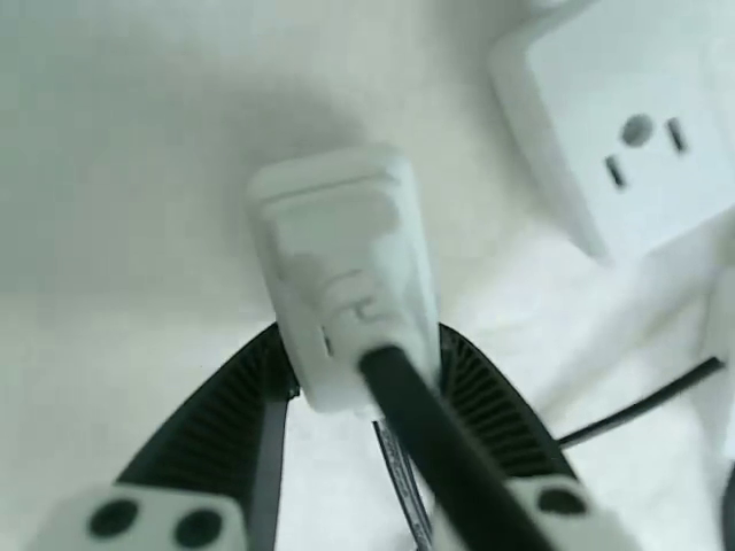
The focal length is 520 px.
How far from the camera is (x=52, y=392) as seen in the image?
0.437 ft

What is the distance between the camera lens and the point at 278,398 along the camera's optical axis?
138mm

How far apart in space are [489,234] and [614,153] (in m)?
0.032

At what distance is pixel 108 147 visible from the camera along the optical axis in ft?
0.363

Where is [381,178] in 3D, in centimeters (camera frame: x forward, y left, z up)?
(11.6, -0.1, 2.2)

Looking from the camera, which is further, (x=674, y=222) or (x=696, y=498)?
(x=696, y=498)

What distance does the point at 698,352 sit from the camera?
138 mm

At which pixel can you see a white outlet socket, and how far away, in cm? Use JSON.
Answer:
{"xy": [627, 144], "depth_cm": 10.4}

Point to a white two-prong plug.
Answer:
(339, 281)

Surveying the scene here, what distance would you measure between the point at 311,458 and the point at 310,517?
0.022 metres

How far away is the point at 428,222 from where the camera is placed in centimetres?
12.1

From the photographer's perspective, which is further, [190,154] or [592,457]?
[592,457]

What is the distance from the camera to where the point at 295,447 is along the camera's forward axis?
144 mm

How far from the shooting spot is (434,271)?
0.413 feet

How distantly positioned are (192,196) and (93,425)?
0.070 metres

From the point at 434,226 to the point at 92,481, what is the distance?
0.388 ft

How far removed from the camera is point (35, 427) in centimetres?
13.7

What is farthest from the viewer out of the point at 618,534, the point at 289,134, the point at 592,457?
the point at 592,457

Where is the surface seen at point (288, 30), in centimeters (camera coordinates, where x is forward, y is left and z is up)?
(10.3, 1.8, 4.9)
